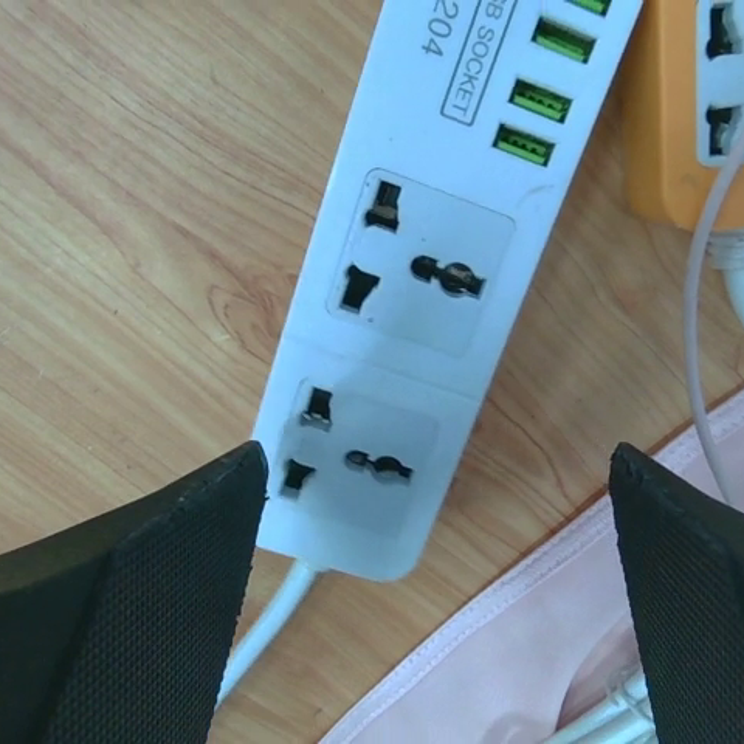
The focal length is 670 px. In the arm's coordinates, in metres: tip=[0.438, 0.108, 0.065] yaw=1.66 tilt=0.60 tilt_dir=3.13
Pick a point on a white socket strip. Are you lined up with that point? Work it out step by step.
White socket strip: pixel (490, 70)
Where the gripper would land if lowered straight down: (435, 439)
Offset right in the picture ≈ 0.012 m
Offset up in the picture ≈ 0.081 m
Picture right, in the arm's axes = (cos(yaw), sin(yaw)) = (cos(1.66), sin(1.66)) = (-0.089, 0.996)
Picture up, in the arm's axes = (-sin(yaw), cos(yaw)) = (-0.996, -0.089)
Move = offset right × picture right + offset up × picture up = 0.012 × (-0.089, 0.996) + 0.081 × (-0.996, -0.089) = (-0.082, 0.005) m
New position = tip + move = (0.438, 0.108) + (-0.082, 0.005) = (0.356, 0.113) m
Length of the move = √((-0.082)² + 0.005²) = 0.082 m
Lined up (within 0.02 m)? 0.082 ≥ 0.02, so no
